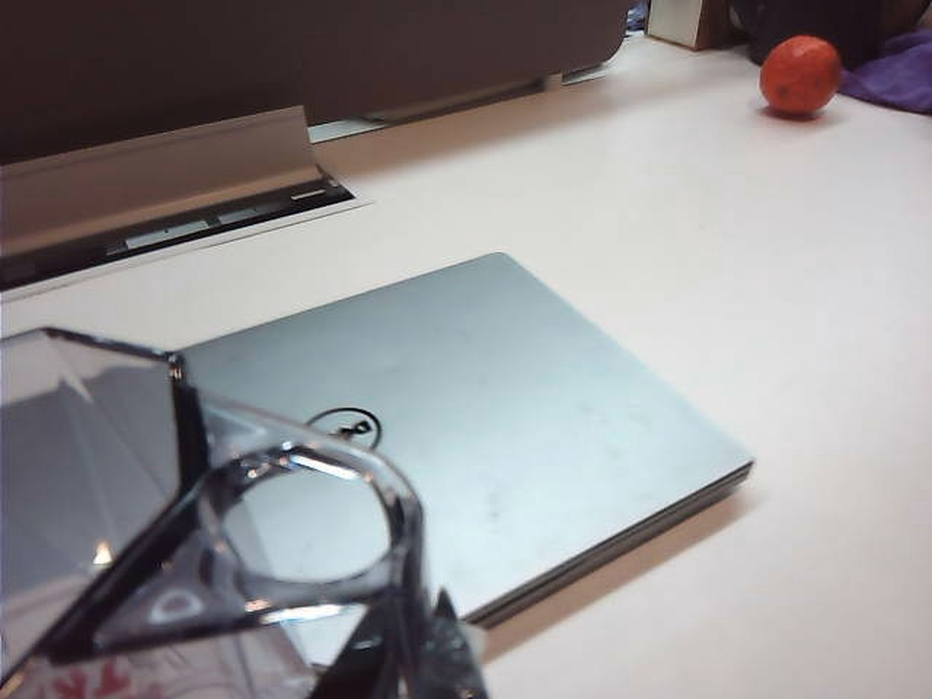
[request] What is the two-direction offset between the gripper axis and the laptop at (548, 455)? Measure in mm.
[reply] Right 40 mm; down 112 mm.
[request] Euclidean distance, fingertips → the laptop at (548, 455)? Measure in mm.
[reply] 217 mm.
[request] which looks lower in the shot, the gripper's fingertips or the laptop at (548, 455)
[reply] The gripper's fingertips.
